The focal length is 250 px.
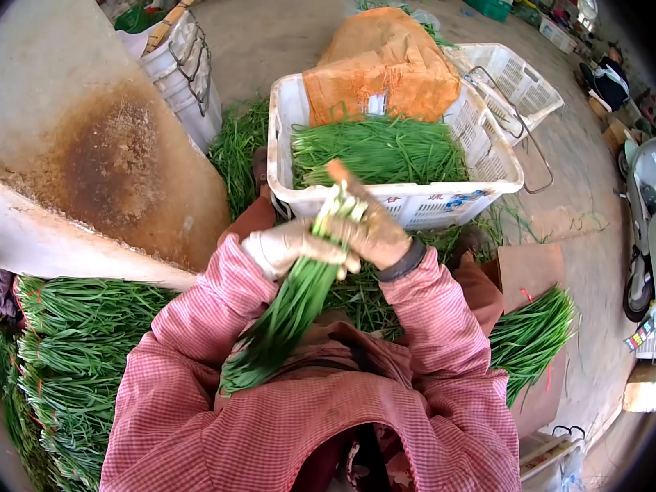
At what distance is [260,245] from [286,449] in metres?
0.212

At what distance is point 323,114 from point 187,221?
584 millimetres

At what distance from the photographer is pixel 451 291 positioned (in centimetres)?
26.0

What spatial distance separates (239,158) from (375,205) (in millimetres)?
761

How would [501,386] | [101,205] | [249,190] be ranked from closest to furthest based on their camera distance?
[501,386] < [101,205] < [249,190]

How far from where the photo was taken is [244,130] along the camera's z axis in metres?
0.908

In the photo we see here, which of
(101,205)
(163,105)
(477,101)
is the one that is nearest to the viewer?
(101,205)

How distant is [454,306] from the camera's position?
0.261 m

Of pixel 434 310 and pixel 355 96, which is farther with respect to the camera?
pixel 355 96

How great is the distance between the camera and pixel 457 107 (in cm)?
72.9

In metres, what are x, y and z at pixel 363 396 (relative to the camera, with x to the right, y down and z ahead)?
(0.035, 0.138, 0.201)

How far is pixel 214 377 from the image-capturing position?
265mm

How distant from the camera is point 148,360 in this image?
0.200m

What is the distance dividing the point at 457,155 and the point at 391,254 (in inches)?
28.72

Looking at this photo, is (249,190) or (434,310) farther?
(249,190)

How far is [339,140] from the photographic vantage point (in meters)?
0.784

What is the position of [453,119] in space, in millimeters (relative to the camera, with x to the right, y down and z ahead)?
(489, -479, 787)

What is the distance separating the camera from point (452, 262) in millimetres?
784

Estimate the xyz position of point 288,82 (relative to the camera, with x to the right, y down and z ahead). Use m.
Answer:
(-0.113, -0.509, 0.658)

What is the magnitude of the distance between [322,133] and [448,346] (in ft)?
2.463

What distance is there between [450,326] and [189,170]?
24.72 inches

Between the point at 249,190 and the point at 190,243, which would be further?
the point at 249,190

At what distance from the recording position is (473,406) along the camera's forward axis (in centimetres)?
21.2
